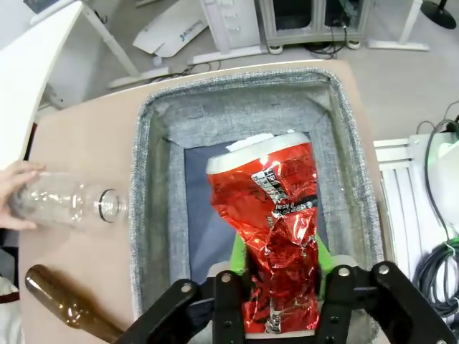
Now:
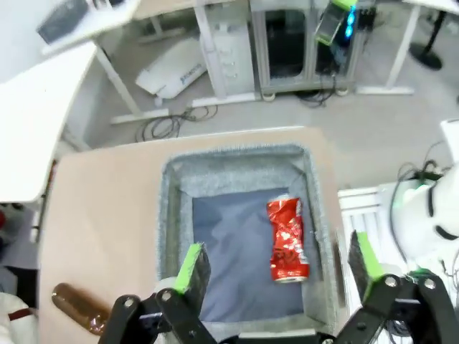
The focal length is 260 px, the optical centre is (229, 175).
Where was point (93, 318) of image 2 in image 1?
[69, 308]
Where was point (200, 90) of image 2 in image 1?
[201, 46]
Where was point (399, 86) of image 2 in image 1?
[414, 42]
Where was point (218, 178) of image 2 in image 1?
[216, 121]
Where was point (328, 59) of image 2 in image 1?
[338, 11]
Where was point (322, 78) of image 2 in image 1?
[332, 30]
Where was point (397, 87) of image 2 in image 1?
[412, 43]
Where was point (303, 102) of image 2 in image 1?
[313, 54]
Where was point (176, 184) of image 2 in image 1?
[162, 132]
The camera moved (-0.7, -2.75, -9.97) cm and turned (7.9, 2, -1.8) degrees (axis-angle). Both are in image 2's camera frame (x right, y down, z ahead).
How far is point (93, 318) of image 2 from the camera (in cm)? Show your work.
In image 1: (69, 308)
Lens distortion: too large to triangulate
Estimated depth ≈ 33.0 cm
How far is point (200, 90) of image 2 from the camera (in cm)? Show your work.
In image 1: (201, 46)
Lens distortion: too large to triangulate
Estimated depth ≈ 168.4 cm
